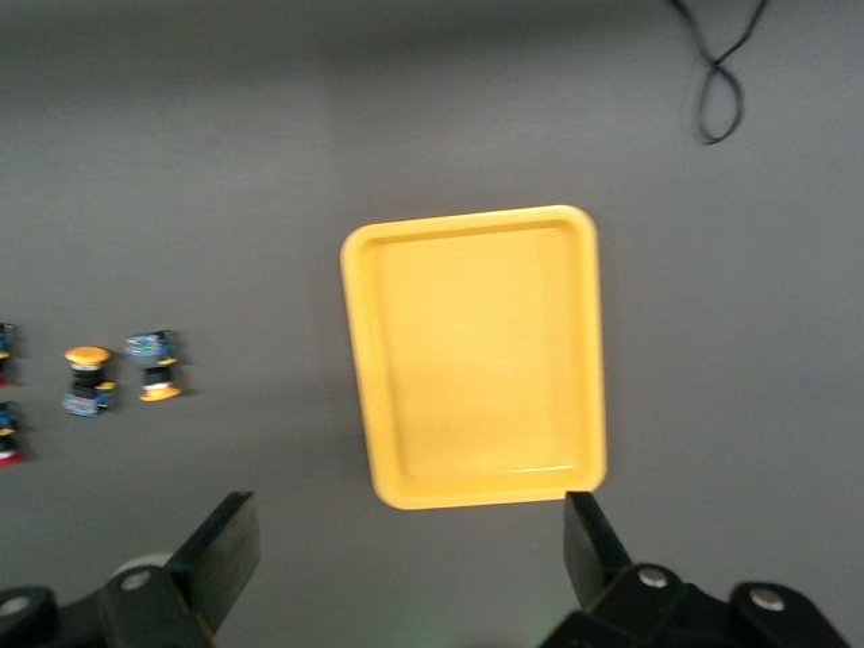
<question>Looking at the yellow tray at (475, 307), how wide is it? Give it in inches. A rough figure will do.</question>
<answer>I'd say 11 in.</answer>
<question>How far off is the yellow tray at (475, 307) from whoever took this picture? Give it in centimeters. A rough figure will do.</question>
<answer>It's 59 cm away.</answer>
